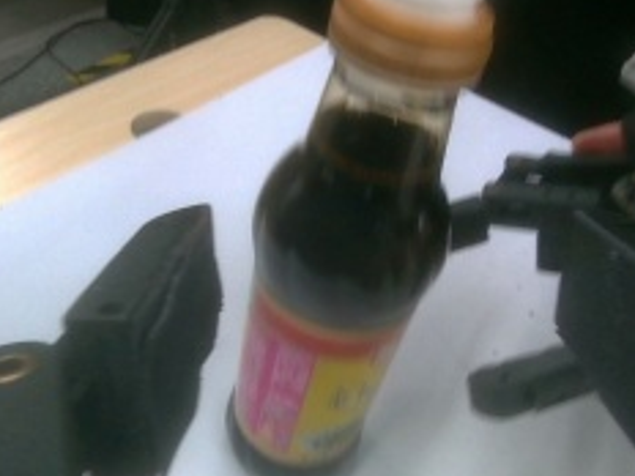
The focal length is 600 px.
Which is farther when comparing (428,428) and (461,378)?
(461,378)

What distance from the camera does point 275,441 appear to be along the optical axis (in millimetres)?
250

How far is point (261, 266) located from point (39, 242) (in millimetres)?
226

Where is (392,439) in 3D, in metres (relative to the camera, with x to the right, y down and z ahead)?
(0.040, 0.105, 0.314)

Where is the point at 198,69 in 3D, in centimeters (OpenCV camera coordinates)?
(-11.5, -16.3, 57.1)

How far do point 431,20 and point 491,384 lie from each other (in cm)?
12.5

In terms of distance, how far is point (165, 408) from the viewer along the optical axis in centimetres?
7.6

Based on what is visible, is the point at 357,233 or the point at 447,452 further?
the point at 447,452

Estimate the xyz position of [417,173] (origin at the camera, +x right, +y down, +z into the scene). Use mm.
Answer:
(28, -18, 163)

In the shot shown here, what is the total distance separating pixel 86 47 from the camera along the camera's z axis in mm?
1766

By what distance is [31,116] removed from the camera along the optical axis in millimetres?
475

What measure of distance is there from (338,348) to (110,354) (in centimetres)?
13.6

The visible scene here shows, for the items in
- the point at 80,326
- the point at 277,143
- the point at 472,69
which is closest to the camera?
the point at 80,326

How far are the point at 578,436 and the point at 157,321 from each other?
326mm

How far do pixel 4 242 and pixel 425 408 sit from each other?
26.4 cm

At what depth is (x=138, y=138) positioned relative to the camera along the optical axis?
18.99 inches

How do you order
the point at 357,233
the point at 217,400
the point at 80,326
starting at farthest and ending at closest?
the point at 217,400
the point at 357,233
the point at 80,326

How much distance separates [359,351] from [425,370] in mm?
159

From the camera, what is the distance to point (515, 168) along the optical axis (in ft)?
0.896

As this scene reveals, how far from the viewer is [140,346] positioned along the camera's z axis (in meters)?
0.070

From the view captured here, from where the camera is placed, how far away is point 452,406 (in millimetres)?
335

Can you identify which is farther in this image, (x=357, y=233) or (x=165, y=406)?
(x=357, y=233)

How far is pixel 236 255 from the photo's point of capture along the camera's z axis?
38.4cm
